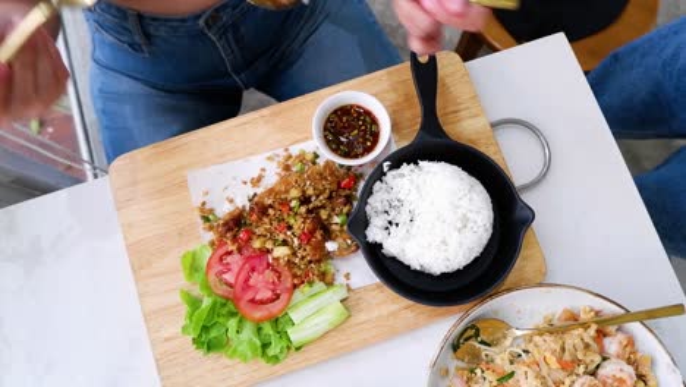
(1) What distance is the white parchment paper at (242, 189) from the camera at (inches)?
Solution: Approximately 37.5 inches
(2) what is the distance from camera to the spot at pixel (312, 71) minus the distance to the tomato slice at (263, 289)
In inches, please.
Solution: Approximately 5.6 inches
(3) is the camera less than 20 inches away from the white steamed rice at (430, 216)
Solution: No
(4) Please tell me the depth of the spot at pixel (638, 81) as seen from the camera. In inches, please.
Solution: Approximately 40.6 inches
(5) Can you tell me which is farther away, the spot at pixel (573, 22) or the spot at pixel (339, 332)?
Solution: The spot at pixel (573, 22)
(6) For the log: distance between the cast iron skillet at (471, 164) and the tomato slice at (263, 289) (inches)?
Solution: Approximately 9.2 inches
